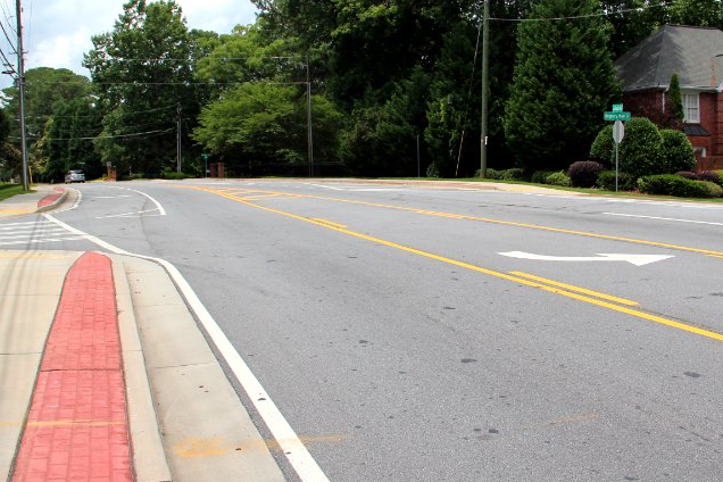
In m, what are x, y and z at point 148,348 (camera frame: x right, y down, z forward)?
(-1.96, 0.98, 7.14)

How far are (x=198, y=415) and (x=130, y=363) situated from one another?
1.33m

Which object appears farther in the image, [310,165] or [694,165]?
[310,165]

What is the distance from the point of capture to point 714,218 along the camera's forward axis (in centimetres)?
1723

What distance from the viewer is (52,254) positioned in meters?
13.6

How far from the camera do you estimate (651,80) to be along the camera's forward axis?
41497mm

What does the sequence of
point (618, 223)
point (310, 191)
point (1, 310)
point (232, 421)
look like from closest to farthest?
point (232, 421) → point (1, 310) → point (618, 223) → point (310, 191)

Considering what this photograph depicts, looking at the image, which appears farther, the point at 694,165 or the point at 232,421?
the point at 694,165

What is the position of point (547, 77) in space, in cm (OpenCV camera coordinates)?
(918, -808, 3815)

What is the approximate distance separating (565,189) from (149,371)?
96.5 feet

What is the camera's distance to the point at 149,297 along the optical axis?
9.46m

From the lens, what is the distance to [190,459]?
15.1ft

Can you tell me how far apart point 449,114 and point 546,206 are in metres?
25.4

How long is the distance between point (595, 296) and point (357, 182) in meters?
36.2

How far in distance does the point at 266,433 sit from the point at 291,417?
0.32 m

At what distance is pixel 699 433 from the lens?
4.75 metres

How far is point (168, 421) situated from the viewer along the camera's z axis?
5.24 metres

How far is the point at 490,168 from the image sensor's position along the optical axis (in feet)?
147

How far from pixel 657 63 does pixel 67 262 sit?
37.8 m

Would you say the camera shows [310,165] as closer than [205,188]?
No

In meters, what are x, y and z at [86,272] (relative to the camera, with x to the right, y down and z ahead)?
(-3.88, 0.44, 10.91)

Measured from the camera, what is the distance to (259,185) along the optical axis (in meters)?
40.0

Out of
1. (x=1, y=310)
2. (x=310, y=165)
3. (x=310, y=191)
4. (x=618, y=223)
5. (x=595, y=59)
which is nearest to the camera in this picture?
(x=1, y=310)
